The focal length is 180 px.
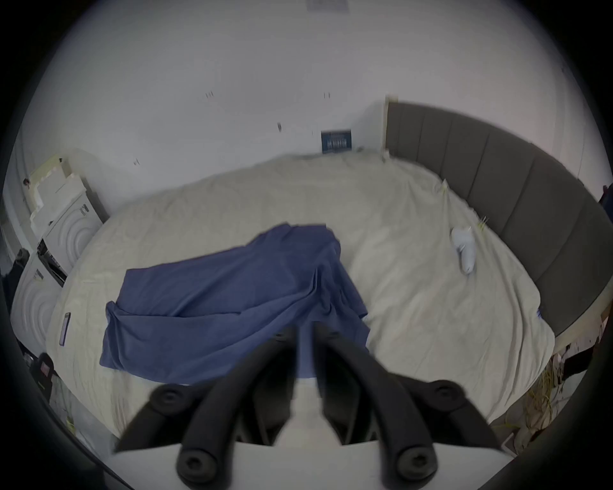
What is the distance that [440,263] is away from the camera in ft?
1.04

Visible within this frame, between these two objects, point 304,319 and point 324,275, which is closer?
point 304,319

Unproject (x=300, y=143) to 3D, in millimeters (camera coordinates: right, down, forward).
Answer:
(-37, -574, 914)

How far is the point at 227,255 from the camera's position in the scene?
0.39 metres

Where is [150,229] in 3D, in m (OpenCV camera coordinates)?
(-0.629, -0.064, 0.551)

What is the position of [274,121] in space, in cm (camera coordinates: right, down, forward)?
(-17.1, -66.2, 81.1)

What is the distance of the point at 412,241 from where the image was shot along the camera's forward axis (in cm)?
36.7

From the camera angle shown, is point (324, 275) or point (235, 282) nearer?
point (324, 275)

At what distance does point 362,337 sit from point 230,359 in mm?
210

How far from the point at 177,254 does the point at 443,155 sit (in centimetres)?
89.9

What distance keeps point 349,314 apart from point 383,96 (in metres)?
1.13

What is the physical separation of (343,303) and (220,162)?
102.6cm

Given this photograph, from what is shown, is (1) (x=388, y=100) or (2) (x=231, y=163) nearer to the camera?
(1) (x=388, y=100)

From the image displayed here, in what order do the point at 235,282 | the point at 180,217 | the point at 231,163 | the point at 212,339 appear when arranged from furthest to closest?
the point at 231,163, the point at 180,217, the point at 235,282, the point at 212,339

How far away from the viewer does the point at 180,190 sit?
0.80 metres

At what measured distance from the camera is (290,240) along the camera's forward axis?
37.2 cm

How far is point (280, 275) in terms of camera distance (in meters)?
0.33

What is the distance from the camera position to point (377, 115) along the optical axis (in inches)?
32.44

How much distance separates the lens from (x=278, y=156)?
948 millimetres

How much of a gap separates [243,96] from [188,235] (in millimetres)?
761

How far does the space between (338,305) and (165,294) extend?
0.38 meters

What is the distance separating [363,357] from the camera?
66mm

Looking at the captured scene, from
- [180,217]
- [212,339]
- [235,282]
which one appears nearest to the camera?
[212,339]
